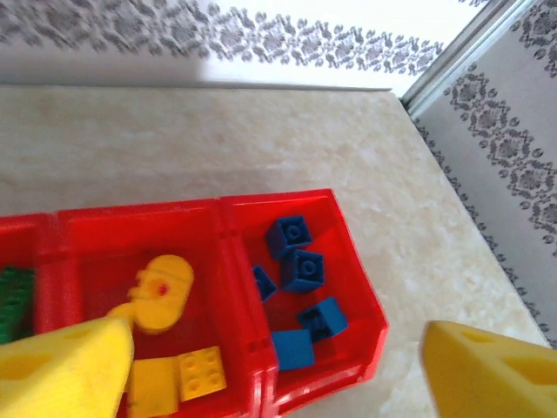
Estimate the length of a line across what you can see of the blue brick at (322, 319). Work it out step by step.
Physical span ≈ 3.1 cm
Edges: (315, 306), (332, 336)
Span in the image = √((332 − 315)² + (336 − 306)²) = 34 px
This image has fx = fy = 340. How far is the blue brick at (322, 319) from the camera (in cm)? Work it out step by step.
Depth = focal length × physical span ÷ span in the image = 340 × 3.1 ÷ 34 = 31.0 cm
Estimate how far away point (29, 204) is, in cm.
30.6
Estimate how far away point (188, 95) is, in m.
0.437
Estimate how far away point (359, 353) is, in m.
0.315
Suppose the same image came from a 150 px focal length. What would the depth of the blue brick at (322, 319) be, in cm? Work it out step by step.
Depth = focal length × physical span ÷ span in the image = 150 × 3.1 ÷ 34 = 13.7 cm
